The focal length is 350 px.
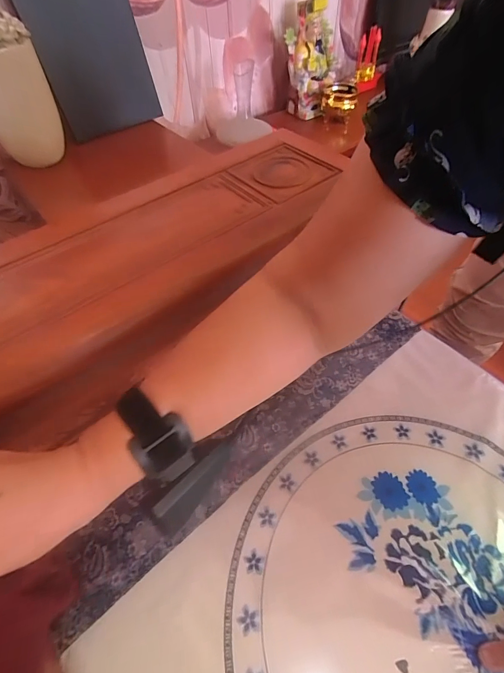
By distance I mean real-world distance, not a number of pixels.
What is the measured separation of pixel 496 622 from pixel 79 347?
1.622 feet

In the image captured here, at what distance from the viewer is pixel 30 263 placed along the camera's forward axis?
0.34 meters

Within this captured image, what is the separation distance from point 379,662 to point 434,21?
221.9 centimetres

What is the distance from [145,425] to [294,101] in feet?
5.34

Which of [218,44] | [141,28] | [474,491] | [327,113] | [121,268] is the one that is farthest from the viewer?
[327,113]

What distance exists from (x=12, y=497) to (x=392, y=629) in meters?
0.39

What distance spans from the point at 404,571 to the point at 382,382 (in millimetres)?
230

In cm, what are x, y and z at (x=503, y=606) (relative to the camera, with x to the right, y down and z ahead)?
(26.2, 27.9, 38.0)

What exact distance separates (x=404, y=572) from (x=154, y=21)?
154.2cm

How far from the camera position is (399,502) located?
1.433ft

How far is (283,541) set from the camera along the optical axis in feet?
1.37

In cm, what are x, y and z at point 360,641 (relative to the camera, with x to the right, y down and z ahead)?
(10.8, 30.1, 36.7)

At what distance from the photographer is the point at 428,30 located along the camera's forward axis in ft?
5.06

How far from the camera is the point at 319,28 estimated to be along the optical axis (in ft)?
4.26

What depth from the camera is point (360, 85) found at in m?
1.65

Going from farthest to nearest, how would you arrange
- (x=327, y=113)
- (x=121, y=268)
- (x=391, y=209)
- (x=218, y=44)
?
(x=327, y=113) → (x=218, y=44) → (x=121, y=268) → (x=391, y=209)

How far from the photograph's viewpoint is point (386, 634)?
0.37 m

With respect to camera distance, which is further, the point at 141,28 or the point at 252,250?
the point at 141,28

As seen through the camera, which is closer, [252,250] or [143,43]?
[252,250]

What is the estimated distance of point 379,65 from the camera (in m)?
1.70

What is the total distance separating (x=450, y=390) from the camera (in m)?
0.52

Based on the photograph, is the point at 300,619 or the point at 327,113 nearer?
the point at 300,619

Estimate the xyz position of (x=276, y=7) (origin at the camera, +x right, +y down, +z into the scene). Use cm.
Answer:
(10.0, -134.5, 132.1)
